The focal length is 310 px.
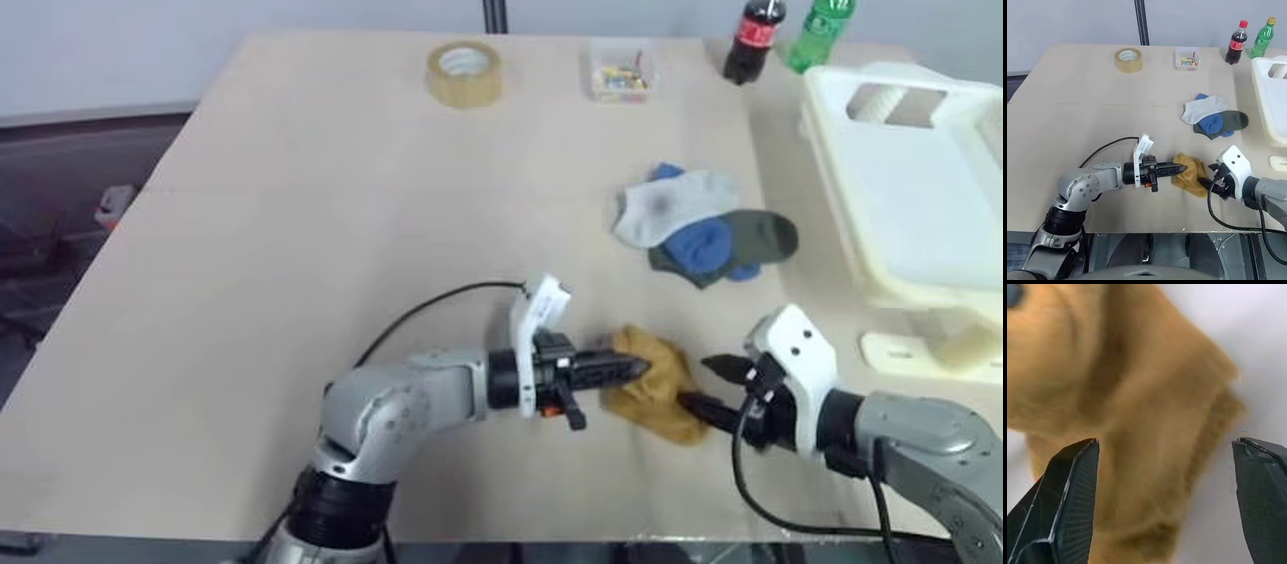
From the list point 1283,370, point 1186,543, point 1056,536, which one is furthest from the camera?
point 1283,370

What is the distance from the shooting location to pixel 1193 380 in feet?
0.449

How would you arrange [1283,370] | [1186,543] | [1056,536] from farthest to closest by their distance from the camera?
[1283,370] > [1186,543] > [1056,536]

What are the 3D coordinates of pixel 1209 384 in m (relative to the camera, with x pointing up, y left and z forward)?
(0.017, -0.027, 0.138)

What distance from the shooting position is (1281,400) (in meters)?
0.137

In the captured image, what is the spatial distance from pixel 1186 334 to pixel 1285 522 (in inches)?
3.92

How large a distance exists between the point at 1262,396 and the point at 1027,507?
109 mm

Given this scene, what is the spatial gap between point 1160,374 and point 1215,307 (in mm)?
56

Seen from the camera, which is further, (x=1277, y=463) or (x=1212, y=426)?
(x=1212, y=426)

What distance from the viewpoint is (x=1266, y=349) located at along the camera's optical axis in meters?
0.149

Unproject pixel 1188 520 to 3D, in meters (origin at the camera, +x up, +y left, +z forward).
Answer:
(-0.035, -0.015, 0.113)

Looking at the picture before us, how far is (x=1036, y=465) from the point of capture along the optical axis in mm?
131

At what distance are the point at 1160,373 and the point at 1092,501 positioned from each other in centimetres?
6.5

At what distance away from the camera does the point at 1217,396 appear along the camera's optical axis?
137mm

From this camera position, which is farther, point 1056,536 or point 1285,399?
point 1285,399

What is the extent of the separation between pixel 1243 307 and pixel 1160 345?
0.185ft

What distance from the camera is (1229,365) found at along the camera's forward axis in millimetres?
142

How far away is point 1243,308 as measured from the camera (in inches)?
6.28

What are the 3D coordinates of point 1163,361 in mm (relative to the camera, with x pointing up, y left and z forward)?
(27, -7, 134)

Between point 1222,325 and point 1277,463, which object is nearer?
point 1277,463

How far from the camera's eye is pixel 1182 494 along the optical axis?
116mm

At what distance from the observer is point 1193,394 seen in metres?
0.135

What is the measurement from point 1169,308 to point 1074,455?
9.7cm
